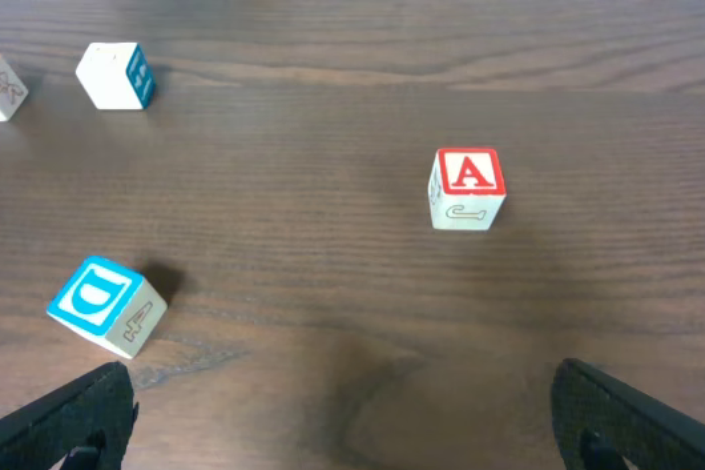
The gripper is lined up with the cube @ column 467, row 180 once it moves 0.062 m right and 0.011 m up.
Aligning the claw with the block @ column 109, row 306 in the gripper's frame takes 0.092 m left and 0.026 m down.
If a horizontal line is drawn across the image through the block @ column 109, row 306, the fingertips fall below it.
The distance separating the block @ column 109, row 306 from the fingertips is 0.120 m.
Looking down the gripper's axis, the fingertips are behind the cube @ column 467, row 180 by 0.127 m.
